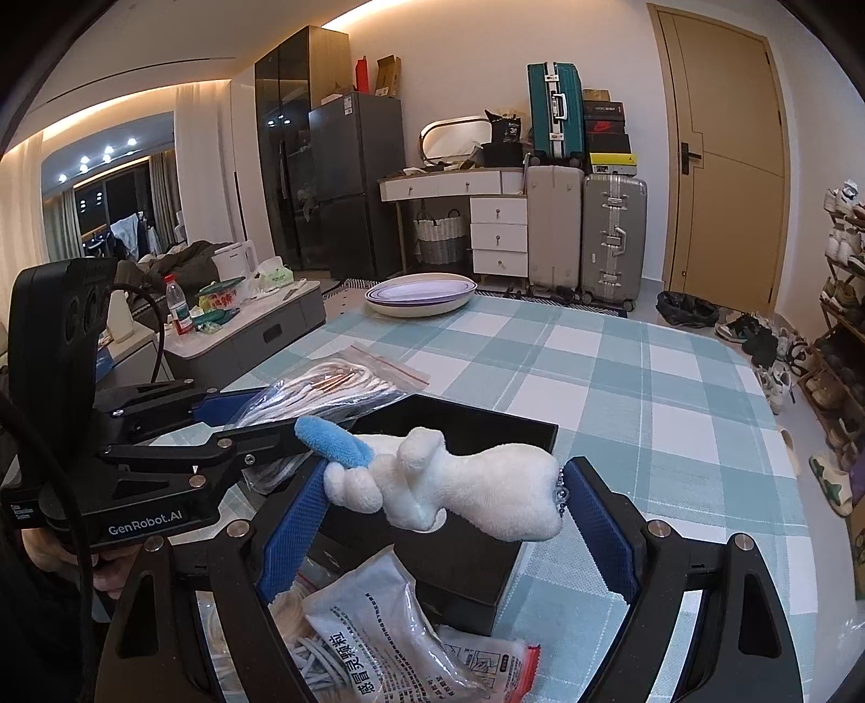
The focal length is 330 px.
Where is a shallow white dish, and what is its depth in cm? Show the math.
Pixel: (394, 311)
Edge pixels: (373, 310), (466, 302)
Size in pixels = √((466 − 373)² + (310 − 302)²) = 93 px
Real size ≈ 15.4 cm
Distance from the camera = focal length × real size ÷ size in pixels = 330 × 15.4 ÷ 93 = 54.6 cm
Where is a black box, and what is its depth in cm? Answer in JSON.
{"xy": [608, 143], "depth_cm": 129.8}
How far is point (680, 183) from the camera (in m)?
1.428
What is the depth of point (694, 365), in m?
0.367
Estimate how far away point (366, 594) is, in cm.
11.8
